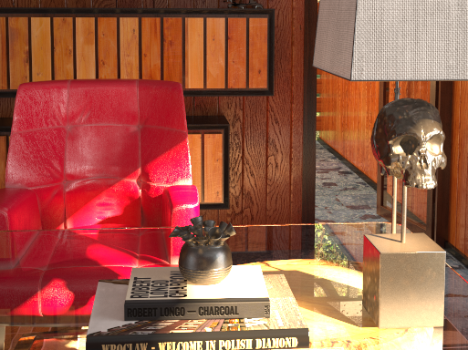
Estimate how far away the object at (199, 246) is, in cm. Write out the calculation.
Endpoints: (200, 216), (200, 284)
Actual span ≈ 12.5 cm
Apparent span = 284 - 216 = 68 px
Focal length ≈ 810 px
Distance = focal length × actual span / apparent span = 810 × 12.5 / 68 = 148.9 cm
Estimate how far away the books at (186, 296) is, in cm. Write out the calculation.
Endpoints: (125, 296), (268, 293)
Actual span ≈ 26.2 cm
Apparent span = √((268 - 125)² + (296 - 293)²) = 143 px
Distance = focal length × actual span / apparent span = 810 × 26.2 / 143 = 148.4 cm
